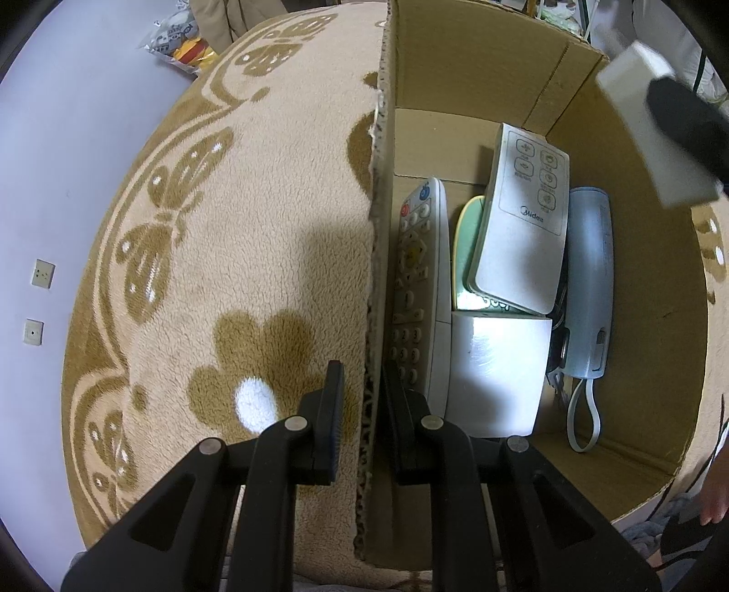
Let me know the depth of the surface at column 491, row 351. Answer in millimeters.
118 millimeters
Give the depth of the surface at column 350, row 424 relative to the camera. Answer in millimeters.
153 millimeters
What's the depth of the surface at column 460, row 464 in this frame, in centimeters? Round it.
6 centimeters
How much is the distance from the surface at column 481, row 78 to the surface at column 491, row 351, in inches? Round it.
7 inches
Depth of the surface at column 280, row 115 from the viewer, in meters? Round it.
0.20 meters
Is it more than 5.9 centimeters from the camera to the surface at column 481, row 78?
Yep
